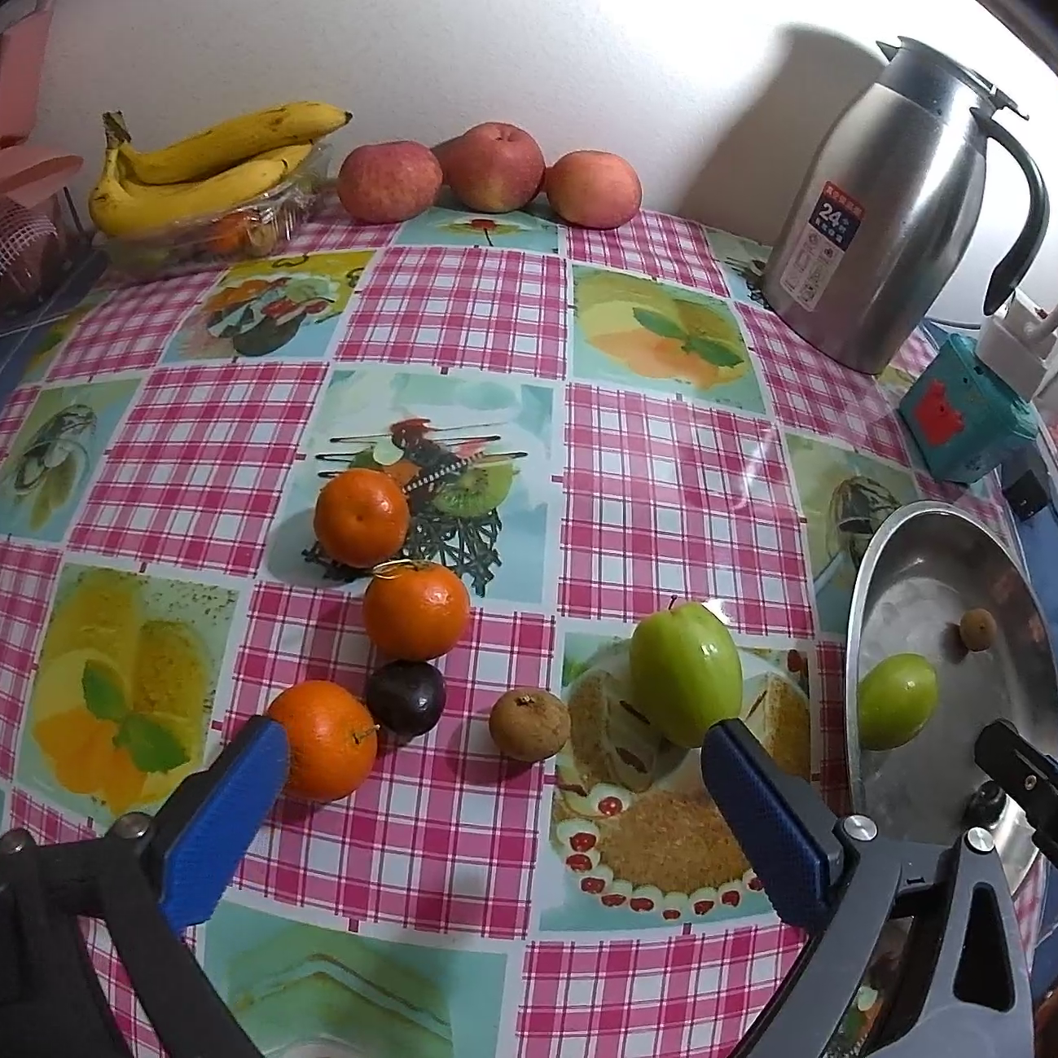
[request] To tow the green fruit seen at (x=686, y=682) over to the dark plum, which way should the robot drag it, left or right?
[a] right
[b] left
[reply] [b] left
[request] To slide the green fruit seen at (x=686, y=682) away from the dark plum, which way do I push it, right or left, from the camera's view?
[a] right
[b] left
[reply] [a] right
